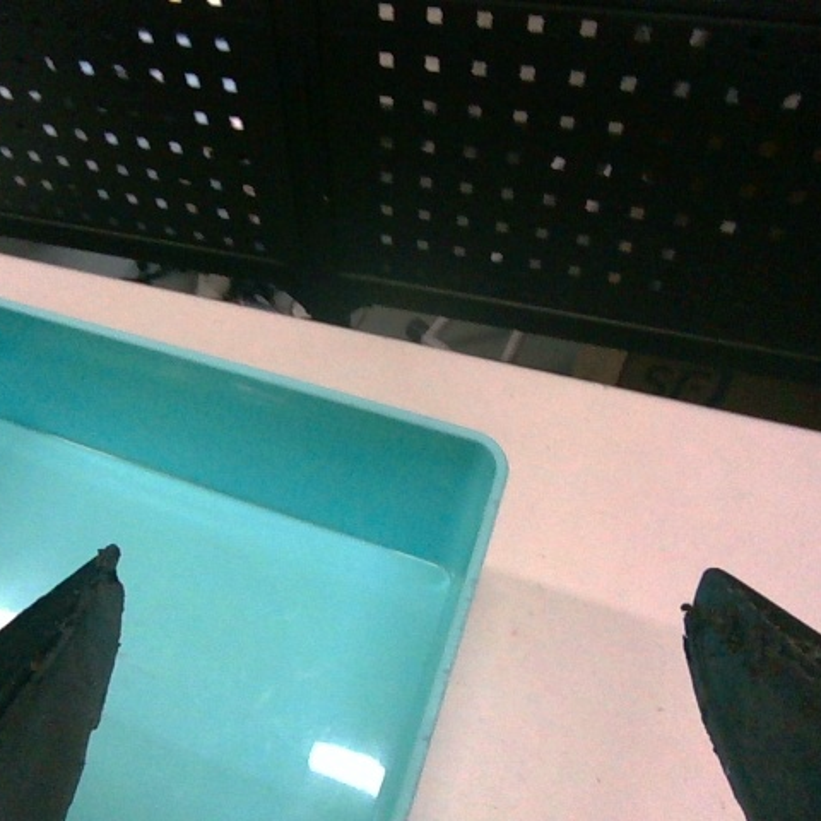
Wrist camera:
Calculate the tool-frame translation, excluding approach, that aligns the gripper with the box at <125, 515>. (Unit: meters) The gripper should go 0.121 m to the left and 0.143 m down.
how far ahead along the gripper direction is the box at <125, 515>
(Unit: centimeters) The box at <125, 515> is 20.1 cm ahead.
